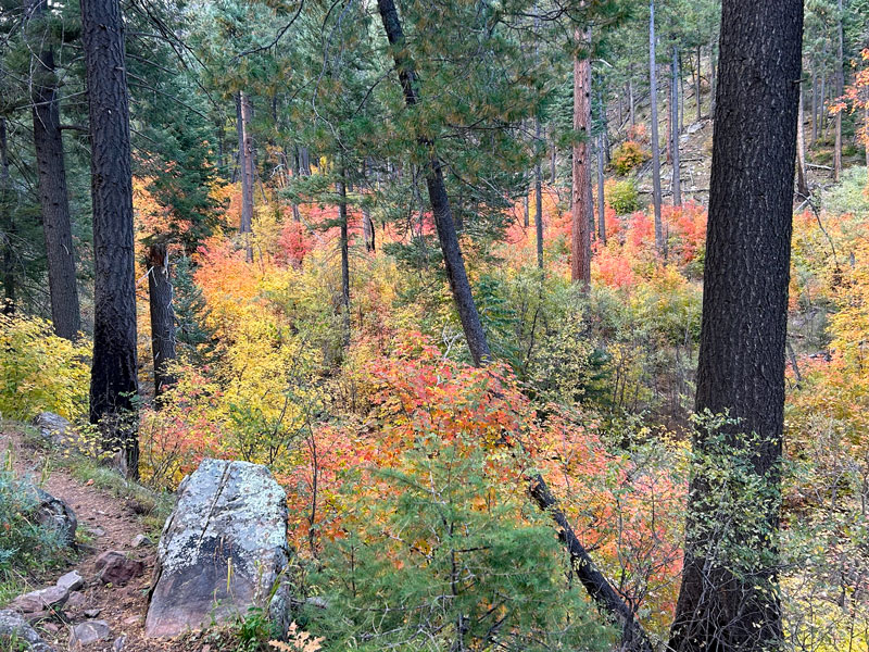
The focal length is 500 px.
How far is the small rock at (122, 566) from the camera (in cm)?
304.3
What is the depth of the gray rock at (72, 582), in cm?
284.8
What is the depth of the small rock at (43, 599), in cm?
259.2
